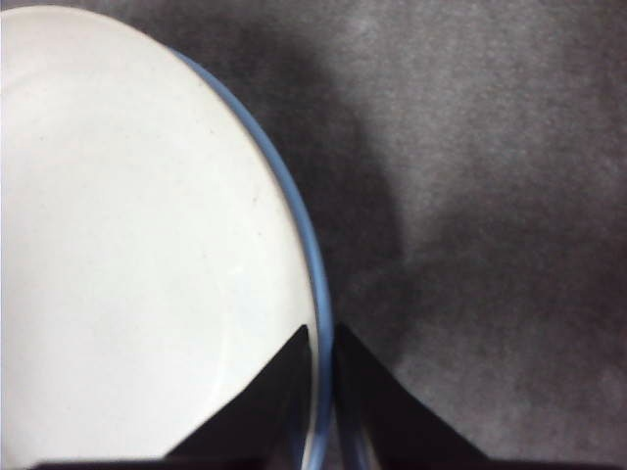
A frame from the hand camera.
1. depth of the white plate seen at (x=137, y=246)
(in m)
0.16
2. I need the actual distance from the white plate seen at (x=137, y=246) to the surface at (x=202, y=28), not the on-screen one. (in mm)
86
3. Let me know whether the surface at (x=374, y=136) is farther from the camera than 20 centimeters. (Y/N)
N
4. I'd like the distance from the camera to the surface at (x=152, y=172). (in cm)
16
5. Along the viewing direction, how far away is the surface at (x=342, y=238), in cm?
14
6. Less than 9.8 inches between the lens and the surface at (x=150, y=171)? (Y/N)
Y
